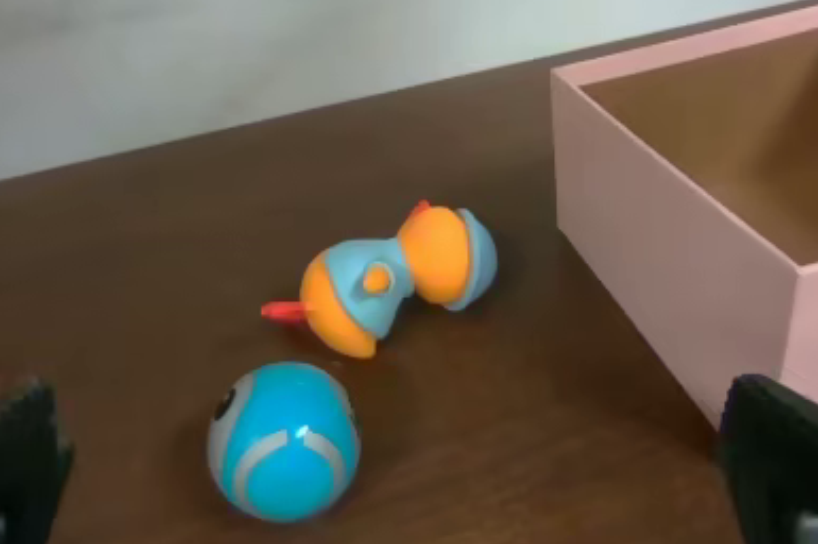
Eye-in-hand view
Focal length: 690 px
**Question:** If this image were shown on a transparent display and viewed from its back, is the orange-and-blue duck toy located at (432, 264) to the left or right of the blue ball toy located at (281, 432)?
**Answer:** Left.

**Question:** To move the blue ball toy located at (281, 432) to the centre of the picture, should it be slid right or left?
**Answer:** Right.

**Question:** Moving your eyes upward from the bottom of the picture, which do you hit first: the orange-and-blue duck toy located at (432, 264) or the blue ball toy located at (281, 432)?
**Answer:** The blue ball toy.

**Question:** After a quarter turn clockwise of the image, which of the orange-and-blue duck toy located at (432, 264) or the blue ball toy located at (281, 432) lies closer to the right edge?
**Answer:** The orange-and-blue duck toy.

